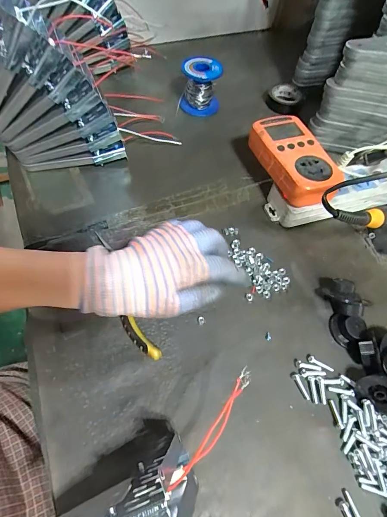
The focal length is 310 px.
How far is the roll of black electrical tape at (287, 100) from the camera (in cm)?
52.4
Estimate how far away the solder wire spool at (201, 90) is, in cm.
49.6
